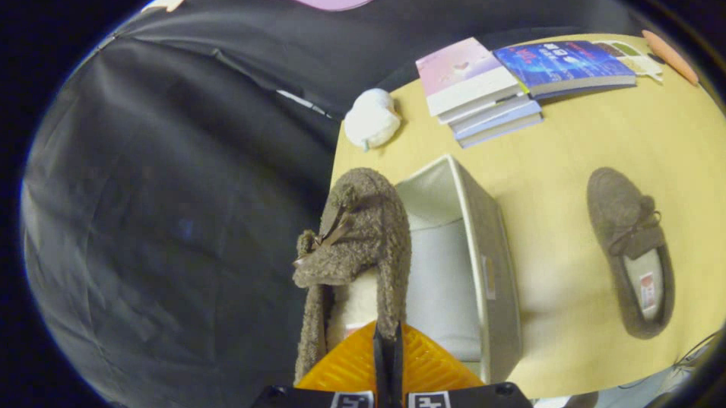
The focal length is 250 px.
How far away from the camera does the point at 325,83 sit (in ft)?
2.569

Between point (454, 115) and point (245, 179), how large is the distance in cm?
55.9

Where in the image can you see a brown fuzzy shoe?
[355, 245]

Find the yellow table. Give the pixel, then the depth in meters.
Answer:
(583, 145), 0.257 meters

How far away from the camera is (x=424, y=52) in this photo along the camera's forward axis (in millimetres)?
631

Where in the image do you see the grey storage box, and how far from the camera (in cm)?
(484, 267), 17.3 cm

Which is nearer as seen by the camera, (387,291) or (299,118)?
(387,291)

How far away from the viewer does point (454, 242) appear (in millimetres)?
339

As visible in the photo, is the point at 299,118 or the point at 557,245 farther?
the point at 299,118

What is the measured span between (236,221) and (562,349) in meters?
0.741

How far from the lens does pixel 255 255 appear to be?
617mm

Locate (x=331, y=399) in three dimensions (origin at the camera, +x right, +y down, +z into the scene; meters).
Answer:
(-0.013, 0.071, 0.056)

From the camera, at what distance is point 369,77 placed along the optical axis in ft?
2.476

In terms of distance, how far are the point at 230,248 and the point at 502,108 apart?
0.687 metres

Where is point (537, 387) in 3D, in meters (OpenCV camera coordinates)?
(0.228, 0.278, 0.179)

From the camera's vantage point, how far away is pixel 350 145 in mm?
719

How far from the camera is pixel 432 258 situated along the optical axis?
359mm

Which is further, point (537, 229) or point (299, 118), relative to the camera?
point (299, 118)

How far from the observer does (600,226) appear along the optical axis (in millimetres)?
192

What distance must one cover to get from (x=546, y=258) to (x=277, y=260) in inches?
25.04
